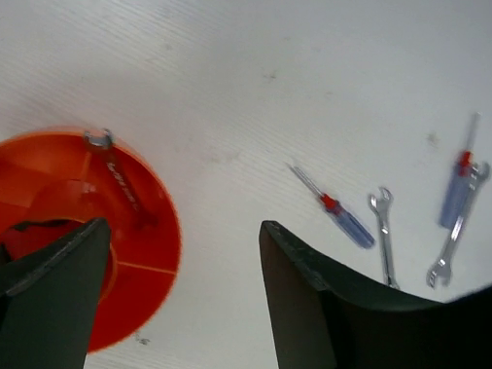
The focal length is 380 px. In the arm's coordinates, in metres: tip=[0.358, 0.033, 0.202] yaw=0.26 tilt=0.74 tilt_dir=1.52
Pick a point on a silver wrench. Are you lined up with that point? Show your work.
Silver wrench: pixel (439, 270)
Going straight down, the gripper lands at: (145, 181)
Gap right in the picture ≈ 0.344 m
Gap up in the picture ≈ -0.129 m
Picture right, in the arm's axes = (cos(yaw), sin(yaw)) = (cos(0.26), sin(0.26)) = (0.966, 0.257)
Picture up, in the arm's axes = (-sin(yaw), cos(yaw)) = (-0.257, 0.966)
Move = gap right * picture right + gap up * picture up = 0.344 * (0.966, 0.257) + (-0.129) * (-0.257, 0.966) = (0.365, -0.036) m
Goal = tip + move = (0.358, 0.033) + (0.365, -0.036) = (0.723, -0.003) m
Distance to move = sqrt(0.365^2 + (-0.036)^2) = 0.367 m
Lined up (within 0.02 m)? 0.367 >= 0.02, so no
